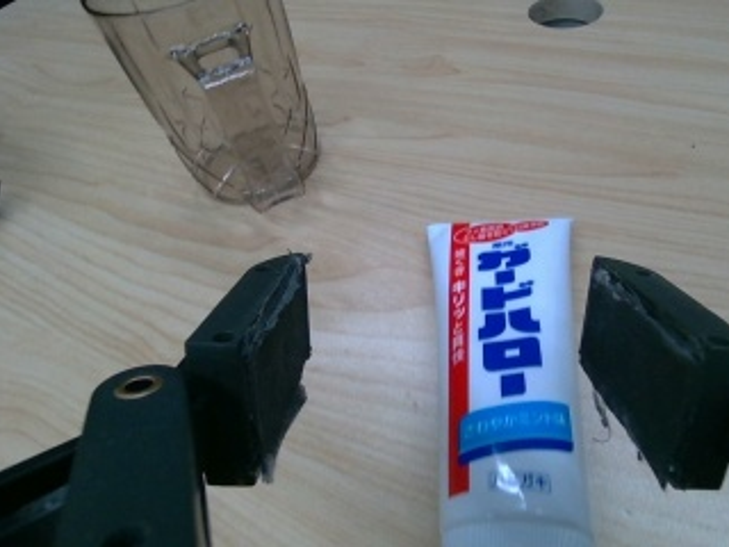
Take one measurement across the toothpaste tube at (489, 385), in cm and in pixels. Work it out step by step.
Actual span ~ 3.9 cm
Edge pixels: (441, 388), (575, 381)
Span in pixels = sqrt((575 - 441)**2 + (388 - 381)**2) = 134 px
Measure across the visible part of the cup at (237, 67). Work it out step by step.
Actual span ~ 7.0 cm
Edge pixels: (158, 119), (290, 34)
Span in pixels = sqrt((290 - 158)**2 + (119 - 34)**2) = 157 px
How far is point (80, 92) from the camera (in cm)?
36.4
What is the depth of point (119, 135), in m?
0.317
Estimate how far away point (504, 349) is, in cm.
15.1
